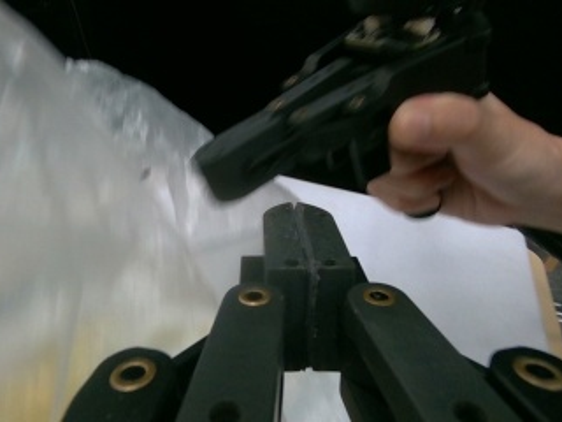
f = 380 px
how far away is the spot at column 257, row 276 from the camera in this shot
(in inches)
3.5 in
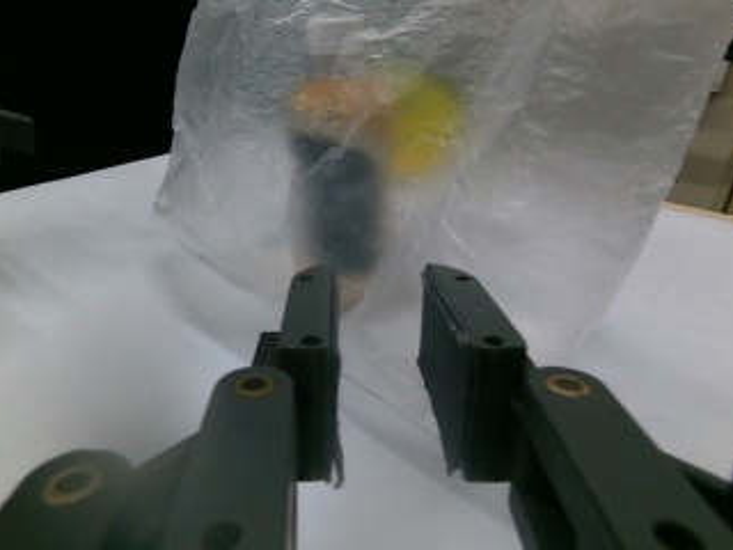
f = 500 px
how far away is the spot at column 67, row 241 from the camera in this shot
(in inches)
16.1 in
